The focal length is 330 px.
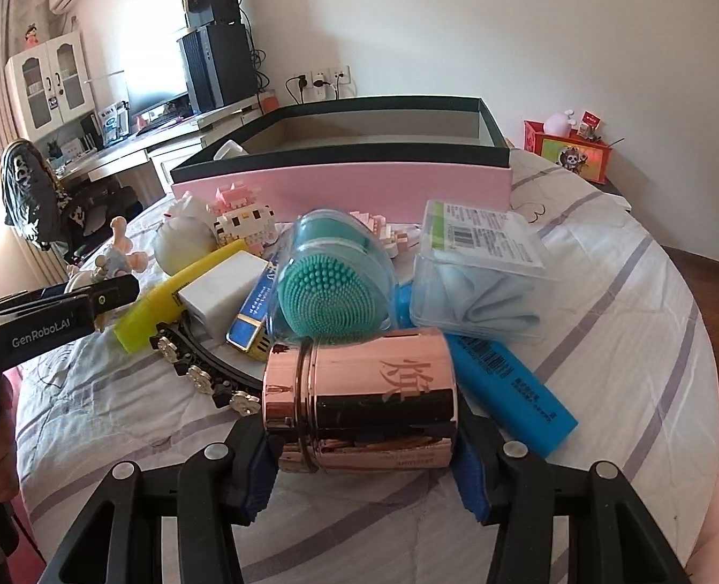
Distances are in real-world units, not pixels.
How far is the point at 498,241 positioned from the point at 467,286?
3.3 centimetres

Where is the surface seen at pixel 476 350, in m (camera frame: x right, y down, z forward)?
(0.047, 0.023, 0.125)

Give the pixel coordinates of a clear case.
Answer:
(482, 275)

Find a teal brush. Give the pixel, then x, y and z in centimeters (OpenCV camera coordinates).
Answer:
(326,292), at (-1.1, 0.0, 11.1)

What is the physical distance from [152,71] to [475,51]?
1520 mm

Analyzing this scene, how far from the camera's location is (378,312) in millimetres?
118

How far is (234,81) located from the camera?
108.1 cm

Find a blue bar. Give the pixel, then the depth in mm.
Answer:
(513,383), 111 mm

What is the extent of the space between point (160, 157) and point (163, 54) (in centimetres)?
68.7

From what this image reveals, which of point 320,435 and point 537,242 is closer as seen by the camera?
point 320,435

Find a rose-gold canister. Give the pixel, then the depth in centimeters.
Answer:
[363,404], 8.6 centimeters

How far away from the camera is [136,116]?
1349mm

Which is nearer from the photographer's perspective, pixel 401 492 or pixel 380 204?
pixel 401 492

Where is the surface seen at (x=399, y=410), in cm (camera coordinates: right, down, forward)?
(1.1, 3.2, 8.5)

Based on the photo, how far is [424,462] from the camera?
0.278 feet

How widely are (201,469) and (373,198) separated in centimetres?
19.9

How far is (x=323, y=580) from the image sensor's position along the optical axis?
0.074 m

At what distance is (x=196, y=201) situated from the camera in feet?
0.700

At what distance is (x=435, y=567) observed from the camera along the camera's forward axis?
0.242 feet

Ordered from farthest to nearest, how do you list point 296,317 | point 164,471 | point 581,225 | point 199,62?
point 199,62 > point 581,225 > point 296,317 > point 164,471

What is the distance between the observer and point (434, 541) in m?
0.081
